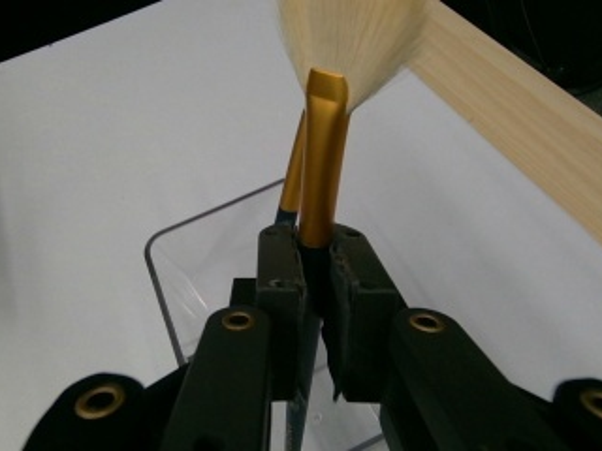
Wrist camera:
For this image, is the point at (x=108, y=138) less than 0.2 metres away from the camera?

no

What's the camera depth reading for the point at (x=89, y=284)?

0.241 metres

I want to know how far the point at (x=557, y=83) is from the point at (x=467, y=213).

1.337 metres

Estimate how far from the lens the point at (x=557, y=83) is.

1.317 metres

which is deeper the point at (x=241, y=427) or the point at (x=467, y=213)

the point at (x=467, y=213)

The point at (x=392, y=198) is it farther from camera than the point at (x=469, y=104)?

no

